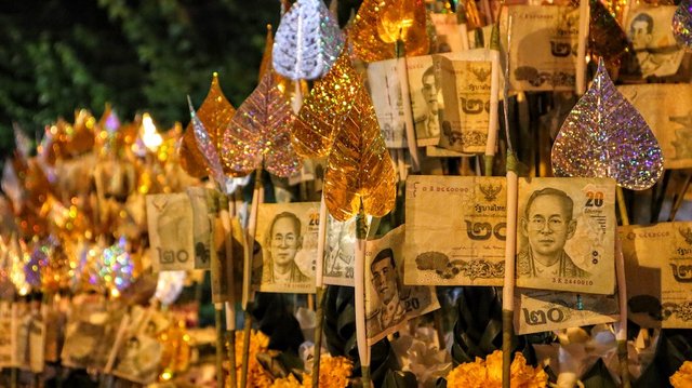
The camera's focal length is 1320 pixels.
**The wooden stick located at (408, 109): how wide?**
Looks like 0.5 centimetres.

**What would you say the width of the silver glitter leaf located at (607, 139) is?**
Around 7.1 centimetres across.

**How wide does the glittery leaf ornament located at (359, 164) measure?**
Around 4.3 centimetres, I'd say.

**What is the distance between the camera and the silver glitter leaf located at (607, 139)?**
The silver glitter leaf located at (607, 139) sits about 85.6 centimetres away.

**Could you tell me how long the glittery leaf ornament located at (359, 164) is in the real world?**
It comes to about 8.5 centimetres.

